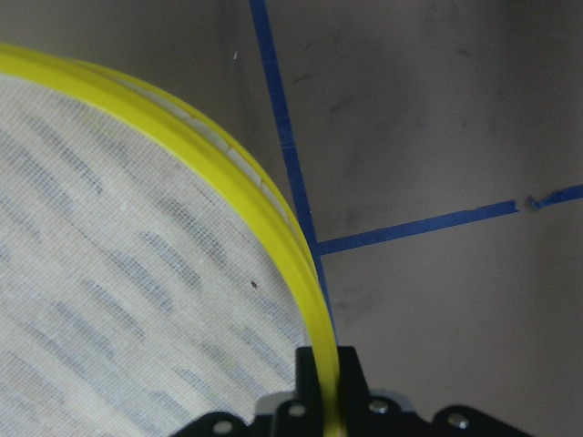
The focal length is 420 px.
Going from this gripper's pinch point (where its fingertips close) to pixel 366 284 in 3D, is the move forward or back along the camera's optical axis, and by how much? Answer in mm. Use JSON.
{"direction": "forward", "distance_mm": 157}

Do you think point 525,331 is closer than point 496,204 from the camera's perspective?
No

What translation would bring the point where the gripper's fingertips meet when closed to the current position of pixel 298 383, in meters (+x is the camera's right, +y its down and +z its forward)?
(-0.010, -0.008, -0.029)

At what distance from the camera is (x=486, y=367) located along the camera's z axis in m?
0.34

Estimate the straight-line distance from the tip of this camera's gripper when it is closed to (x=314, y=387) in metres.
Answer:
0.03

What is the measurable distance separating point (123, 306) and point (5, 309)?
0.148ft

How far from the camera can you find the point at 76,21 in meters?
0.27

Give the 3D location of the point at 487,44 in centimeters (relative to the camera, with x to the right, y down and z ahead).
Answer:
(13.1, -11.8, 28.8)

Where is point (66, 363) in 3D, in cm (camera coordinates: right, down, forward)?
(-9.0, 5.8, 16.5)

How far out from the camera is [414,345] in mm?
328

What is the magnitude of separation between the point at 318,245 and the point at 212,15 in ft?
0.56

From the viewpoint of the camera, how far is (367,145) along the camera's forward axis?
296 millimetres

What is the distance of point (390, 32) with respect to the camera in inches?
11.13

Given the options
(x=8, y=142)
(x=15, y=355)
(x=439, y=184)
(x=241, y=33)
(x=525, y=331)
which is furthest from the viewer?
(x=525, y=331)

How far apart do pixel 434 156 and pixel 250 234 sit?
0.20 meters

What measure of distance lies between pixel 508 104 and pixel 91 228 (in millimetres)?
279

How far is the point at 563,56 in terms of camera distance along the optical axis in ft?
0.96

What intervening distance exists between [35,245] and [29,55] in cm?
7.1

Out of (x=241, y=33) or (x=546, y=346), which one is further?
(x=546, y=346)

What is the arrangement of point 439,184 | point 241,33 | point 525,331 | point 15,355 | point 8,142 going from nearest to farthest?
point 8,142, point 15,355, point 241,33, point 439,184, point 525,331

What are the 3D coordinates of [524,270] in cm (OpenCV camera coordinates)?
(17.4, 4.2, 32.1)

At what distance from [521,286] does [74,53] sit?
1.182 feet

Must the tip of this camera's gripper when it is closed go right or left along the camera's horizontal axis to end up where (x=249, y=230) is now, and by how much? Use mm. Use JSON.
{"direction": "left", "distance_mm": 27}

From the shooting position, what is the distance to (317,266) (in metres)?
0.31

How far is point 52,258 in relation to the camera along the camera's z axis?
152mm

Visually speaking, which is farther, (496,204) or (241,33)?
(496,204)

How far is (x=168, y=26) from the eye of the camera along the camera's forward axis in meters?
0.27
